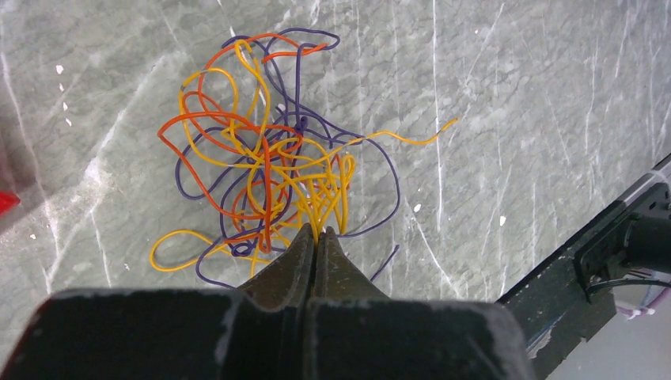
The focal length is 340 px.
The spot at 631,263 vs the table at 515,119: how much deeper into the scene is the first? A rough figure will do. about 7 centimeters
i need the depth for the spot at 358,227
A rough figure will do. about 27 centimeters
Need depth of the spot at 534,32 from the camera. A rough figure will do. about 34 centimeters
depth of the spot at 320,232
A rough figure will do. about 13 centimeters
